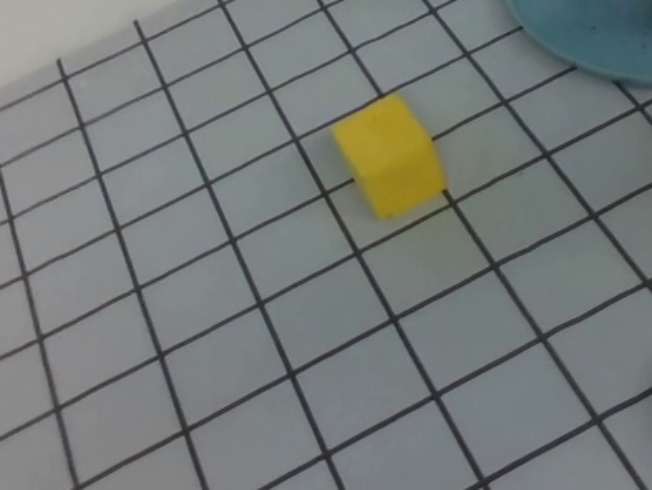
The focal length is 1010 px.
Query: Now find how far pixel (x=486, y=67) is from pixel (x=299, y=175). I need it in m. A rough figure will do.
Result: Roughly 0.11 m.
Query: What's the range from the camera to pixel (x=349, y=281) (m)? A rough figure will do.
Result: Roughly 0.45 m.
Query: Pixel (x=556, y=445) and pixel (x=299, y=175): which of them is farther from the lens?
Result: Pixel (x=299, y=175).
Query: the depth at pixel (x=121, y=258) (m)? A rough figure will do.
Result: Roughly 0.50 m.
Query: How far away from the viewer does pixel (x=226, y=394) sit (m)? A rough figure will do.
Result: Roughly 0.44 m.
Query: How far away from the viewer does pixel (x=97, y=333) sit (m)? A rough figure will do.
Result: Roughly 0.48 m.
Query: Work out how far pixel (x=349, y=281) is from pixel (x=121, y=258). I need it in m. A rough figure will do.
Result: Roughly 0.12 m.
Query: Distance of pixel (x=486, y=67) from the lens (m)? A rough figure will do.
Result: Roughly 0.51 m.
